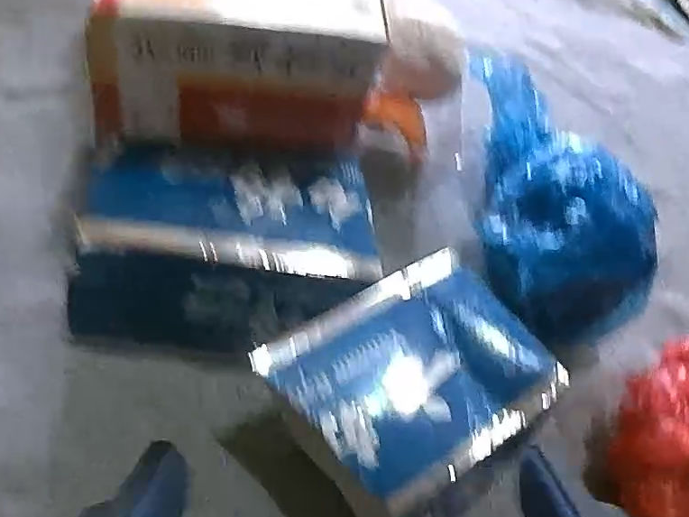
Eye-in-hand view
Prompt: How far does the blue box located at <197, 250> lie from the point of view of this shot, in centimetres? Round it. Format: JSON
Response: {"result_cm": 15}

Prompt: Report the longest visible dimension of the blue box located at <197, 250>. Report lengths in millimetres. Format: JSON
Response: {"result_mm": 88}

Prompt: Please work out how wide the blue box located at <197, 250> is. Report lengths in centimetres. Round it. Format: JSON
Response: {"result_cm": 6}

